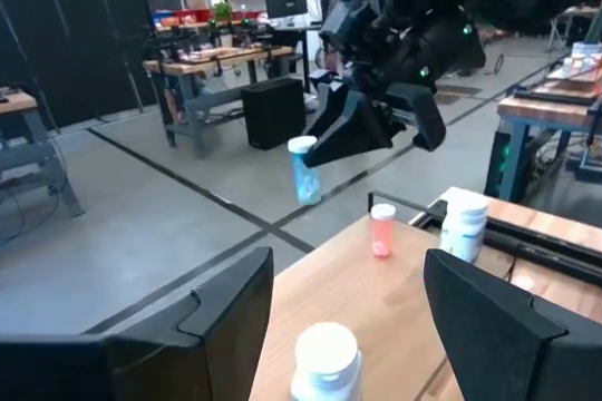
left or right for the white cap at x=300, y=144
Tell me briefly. My answer: left.
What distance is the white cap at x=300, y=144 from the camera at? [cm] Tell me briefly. Roughly 31.1 centimeters from the viewpoint.
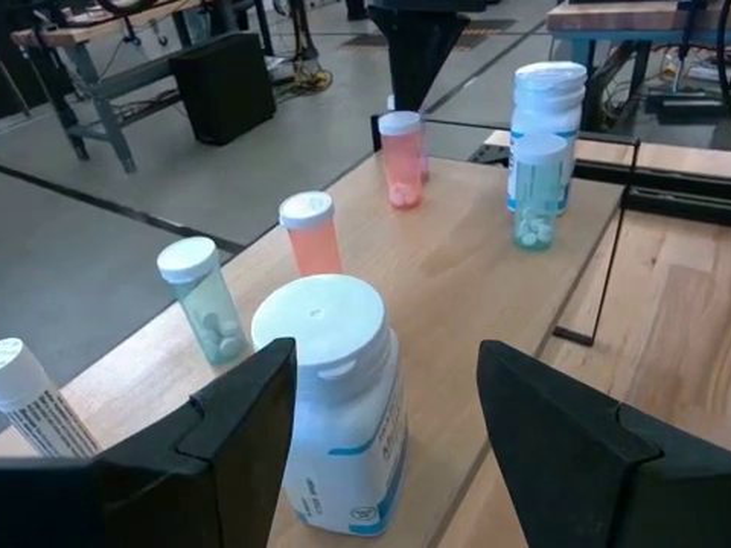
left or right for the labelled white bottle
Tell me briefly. My answer: left.
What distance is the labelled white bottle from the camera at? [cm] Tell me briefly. Roughly 16.6 centimeters from the viewpoint.
